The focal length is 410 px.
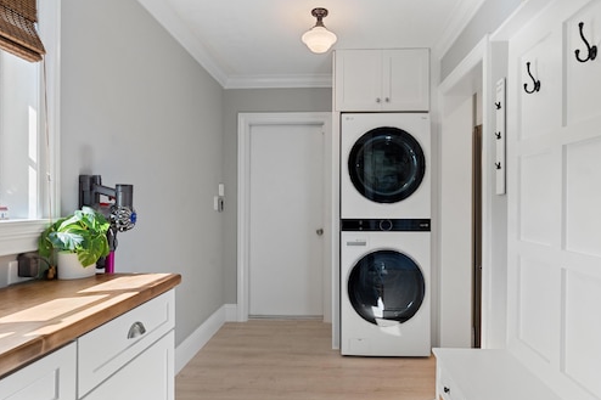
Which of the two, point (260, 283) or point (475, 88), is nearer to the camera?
point (475, 88)

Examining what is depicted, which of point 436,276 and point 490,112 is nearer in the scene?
point 490,112

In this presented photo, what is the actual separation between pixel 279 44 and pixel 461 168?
172 cm

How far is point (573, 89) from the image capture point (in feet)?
4.32

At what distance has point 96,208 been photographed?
1.81m

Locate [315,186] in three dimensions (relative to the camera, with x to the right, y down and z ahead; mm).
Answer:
(160, -134, 4132)

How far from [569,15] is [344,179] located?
76.8 inches

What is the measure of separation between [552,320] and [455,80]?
1.80 m

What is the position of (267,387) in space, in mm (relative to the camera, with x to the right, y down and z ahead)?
(-214, 1219, 2637)

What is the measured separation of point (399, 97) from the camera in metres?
3.19

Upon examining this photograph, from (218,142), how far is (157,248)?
1.62m

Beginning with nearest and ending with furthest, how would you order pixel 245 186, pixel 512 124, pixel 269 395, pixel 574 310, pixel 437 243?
pixel 574 310, pixel 512 124, pixel 269 395, pixel 437 243, pixel 245 186

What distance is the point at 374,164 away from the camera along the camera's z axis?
3122mm

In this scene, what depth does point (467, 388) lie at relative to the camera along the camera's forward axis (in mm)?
1459

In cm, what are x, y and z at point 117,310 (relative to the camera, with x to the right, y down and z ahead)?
(-50, 30, 114)

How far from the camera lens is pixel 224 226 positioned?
4110mm

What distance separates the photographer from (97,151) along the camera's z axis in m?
1.97

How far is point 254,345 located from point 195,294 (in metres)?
0.66

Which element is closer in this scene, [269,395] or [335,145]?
[269,395]

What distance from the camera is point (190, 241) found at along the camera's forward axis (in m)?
3.16

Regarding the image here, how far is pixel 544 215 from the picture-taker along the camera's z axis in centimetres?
151

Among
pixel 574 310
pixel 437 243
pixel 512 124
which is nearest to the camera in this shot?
pixel 574 310

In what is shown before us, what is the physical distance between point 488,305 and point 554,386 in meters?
0.65
